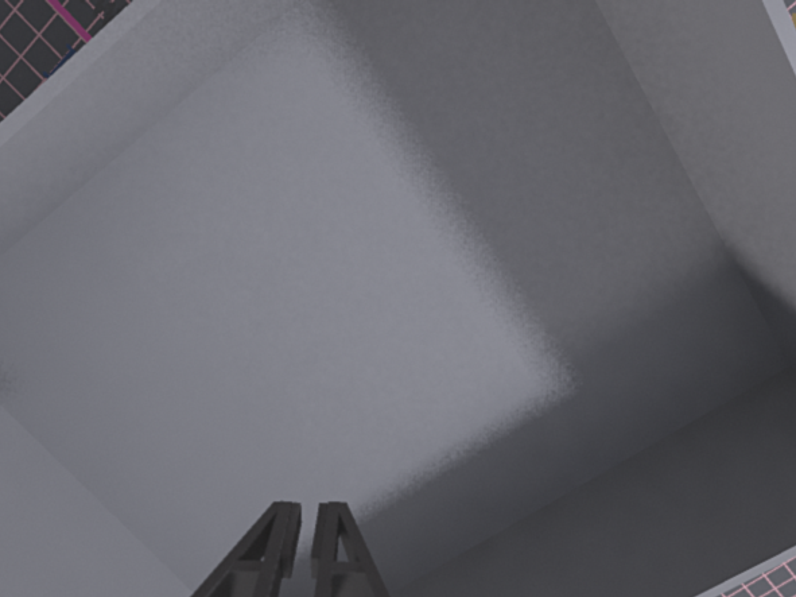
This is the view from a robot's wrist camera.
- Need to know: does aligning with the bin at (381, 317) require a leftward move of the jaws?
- no
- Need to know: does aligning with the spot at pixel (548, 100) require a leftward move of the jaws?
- no
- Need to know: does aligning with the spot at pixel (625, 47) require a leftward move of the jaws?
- no
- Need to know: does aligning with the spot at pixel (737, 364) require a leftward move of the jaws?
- no
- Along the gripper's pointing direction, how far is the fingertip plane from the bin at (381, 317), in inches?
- Estimated 4.3 inches.
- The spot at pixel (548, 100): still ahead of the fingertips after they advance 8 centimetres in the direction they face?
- yes
